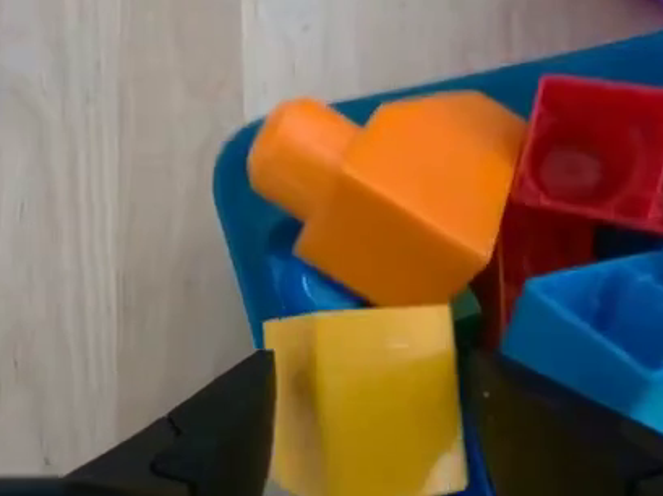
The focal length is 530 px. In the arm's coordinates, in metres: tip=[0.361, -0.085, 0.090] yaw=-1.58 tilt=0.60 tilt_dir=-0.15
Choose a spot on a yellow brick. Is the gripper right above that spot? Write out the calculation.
Yellow brick: at (370, 410)
Going straight down, the gripper lands at: (370, 370)
Offset right in the picture ≈ -0.002 m
Offset up in the picture ≈ -0.008 m
Picture right, in the arm's axes = (cos(yaw), sin(yaw)) = (cos(-1.58), sin(-1.58)) = (-0.009, -1.000)
Picture up, in the arm's axes = (-sin(yaw), cos(yaw)) = (1.000, -0.009)
Move = offset right × picture right + offset up × picture up = -0.002 × (-0.009, -1.000) + (-0.008) × (1.000, -0.009) = (-0.008, 0.002) m
Target = tip + move = (0.361, -0.085) + (-0.008, 0.002) = (0.353, -0.083) m
Distance to move = √((-0.008)² + 0.002²) = 0.008 m
Lined up (within 0.02 m)? 0.008 < 0.02, so yes
